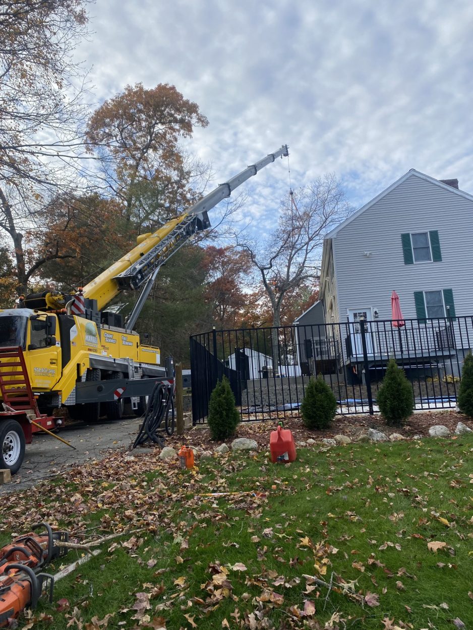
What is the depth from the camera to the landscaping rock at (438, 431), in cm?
661.3
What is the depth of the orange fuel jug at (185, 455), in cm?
557.4
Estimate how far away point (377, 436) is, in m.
6.539
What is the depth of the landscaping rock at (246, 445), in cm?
627.7
